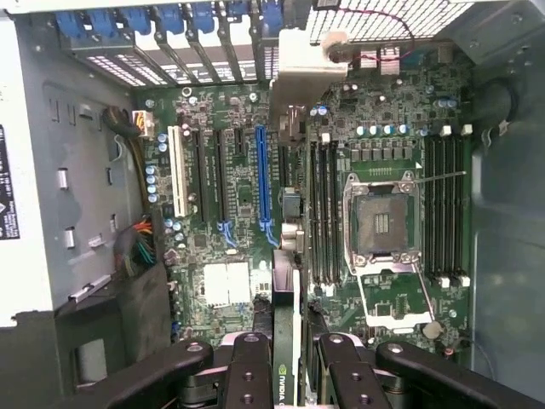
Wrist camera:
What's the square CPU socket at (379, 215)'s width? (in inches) 2.2 in.
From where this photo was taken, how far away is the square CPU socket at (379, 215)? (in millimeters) 334 mm.
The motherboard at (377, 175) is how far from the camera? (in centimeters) 33.0 cm.
